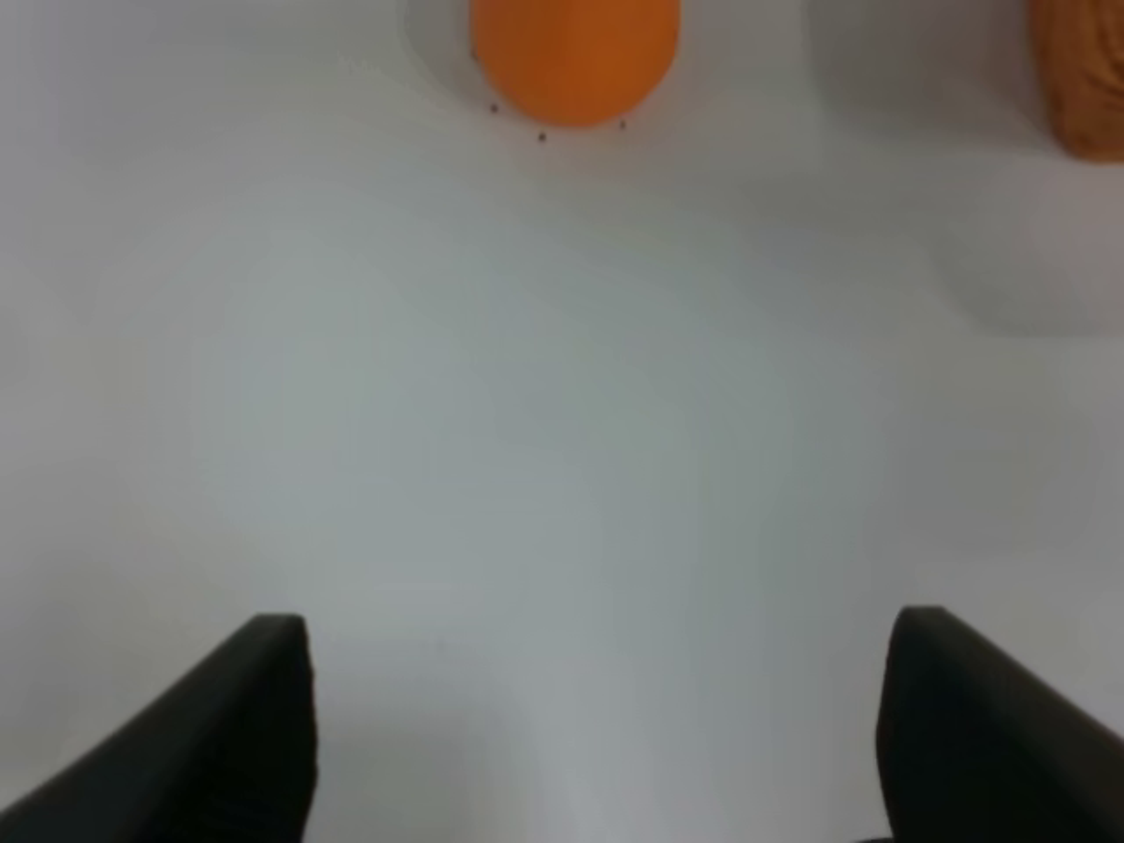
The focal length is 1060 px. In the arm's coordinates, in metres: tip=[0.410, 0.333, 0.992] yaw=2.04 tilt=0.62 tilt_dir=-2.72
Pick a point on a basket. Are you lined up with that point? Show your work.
Basket: at (1080, 79)
Going straight down, the gripper lands at: (557, 670)
Error right in the image ~ 0.186 m
Error up in the image ~ 0.203 m
Image right, in the arm's axes = (cos(yaw), sin(yaw)) = (cos(2.04), sin(2.04)) = (-0.452, 0.892)
Image up, in the arm's axes = (-sin(yaw), cos(yaw)) = (-0.892, -0.452)
Move = error right * image right + error up * image up = 0.186 * (-0.452, 0.892) + 0.203 * (-0.892, -0.452) = (-0.265, 0.074) m
New position = tip + move = (0.410, 0.333) + (-0.265, 0.074) = (0.145, 0.407) m
Length of the move = sqrt((-0.265)**2 + 0.074**2) = 0.275 m
Lined up (within 0.02 m)? 0.275 >= 0.02, so no
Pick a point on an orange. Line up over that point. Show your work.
Orange: at (575, 58)
Going straight down, the gripper lands at: (557, 670)
Error right in the image ~ 0.008 m
Error up in the image ~ 0.219 m
Image right, in the arm's axes = (cos(yaw), sin(yaw)) = (cos(2.04), sin(2.04)) = (-0.452, 0.892)
Image up, in the arm's axes = (-sin(yaw), cos(yaw)) = (-0.892, -0.452)
Move = error right * image right + error up * image up = 0.008 * (-0.452, 0.892) + 0.219 * (-0.892, -0.452) = (-0.199, -0.092) m
New position = tip + move = (0.410, 0.333) + (-0.199, -0.092) = (0.211, 0.241) m
Length of the move = sqrt((-0.199)**2 + (-0.092)**2) = 0.219 m
Lined up before the move (within 0.02 m)? 0.219 >= 0.02, so no
